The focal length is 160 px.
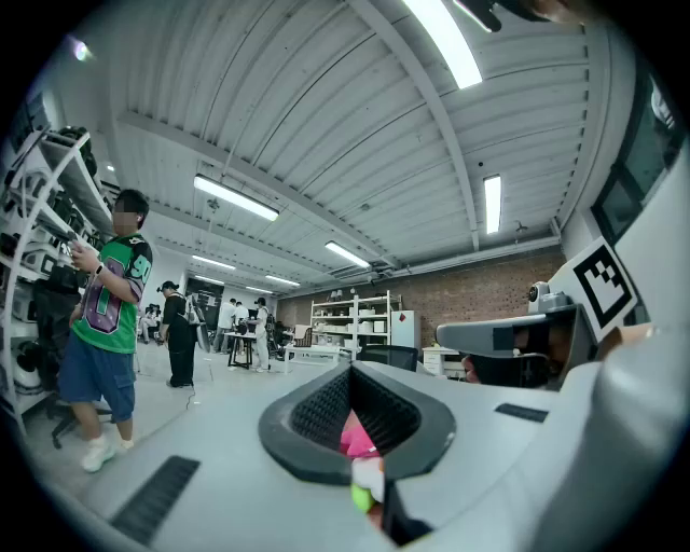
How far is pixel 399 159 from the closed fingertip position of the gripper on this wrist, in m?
2.098

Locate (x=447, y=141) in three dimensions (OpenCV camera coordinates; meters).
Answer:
(0.927, -1.292, 1.105)

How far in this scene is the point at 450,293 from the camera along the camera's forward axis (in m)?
3.250

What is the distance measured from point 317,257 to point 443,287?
3.176 m

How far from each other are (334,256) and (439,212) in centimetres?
260.7

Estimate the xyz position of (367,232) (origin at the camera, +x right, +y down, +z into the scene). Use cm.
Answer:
(34.9, -89.9, 300.9)

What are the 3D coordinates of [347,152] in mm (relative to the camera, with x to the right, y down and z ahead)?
(-11, -1403, 1526)

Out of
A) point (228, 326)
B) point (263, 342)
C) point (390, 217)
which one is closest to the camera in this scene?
point (390, 217)

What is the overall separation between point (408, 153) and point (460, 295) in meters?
2.943

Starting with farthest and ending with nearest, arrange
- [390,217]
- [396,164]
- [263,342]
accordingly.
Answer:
[263,342] → [390,217] → [396,164]

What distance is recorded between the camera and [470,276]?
3.018 m

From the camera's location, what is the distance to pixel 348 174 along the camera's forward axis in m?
1.805

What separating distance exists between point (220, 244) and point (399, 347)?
4.544 meters

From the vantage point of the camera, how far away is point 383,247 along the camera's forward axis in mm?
3519

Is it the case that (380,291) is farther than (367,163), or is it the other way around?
(380,291)

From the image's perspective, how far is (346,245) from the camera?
3544mm

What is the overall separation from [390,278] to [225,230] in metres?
4.174

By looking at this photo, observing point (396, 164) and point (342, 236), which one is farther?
point (342, 236)

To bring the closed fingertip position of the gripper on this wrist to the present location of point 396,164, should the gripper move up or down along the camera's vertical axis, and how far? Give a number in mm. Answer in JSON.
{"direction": "up", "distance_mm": 1397}

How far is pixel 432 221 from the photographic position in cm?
253.1

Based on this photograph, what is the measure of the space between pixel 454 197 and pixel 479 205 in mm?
494

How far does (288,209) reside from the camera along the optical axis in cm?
244.3

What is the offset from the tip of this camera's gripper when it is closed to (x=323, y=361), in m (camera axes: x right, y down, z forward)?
(-0.387, 1.209, 2.217)

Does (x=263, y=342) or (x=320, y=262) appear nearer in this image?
(x=263, y=342)

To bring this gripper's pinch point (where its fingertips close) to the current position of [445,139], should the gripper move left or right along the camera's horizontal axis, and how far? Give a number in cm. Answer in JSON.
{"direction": "right", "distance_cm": 89.3}

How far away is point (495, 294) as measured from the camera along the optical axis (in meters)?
2.584

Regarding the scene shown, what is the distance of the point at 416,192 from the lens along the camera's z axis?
6.512 feet
